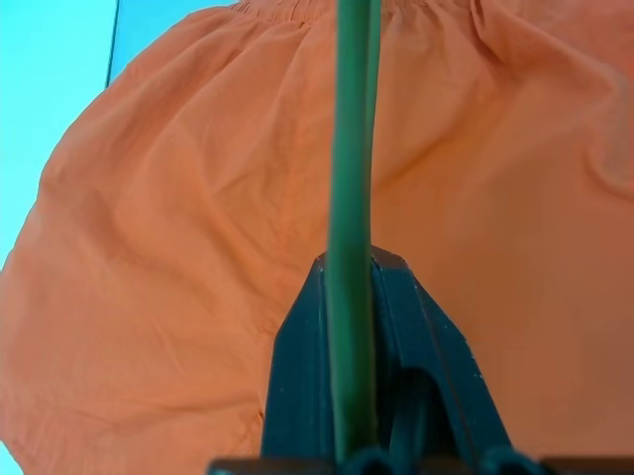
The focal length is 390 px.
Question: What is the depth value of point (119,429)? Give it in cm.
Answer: 21 cm.

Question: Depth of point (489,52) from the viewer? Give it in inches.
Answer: 8 in.

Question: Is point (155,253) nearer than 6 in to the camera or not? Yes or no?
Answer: No.

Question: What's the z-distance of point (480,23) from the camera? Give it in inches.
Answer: 8 in.

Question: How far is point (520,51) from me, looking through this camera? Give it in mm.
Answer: 196 mm.

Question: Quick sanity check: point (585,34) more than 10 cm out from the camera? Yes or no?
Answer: Yes.

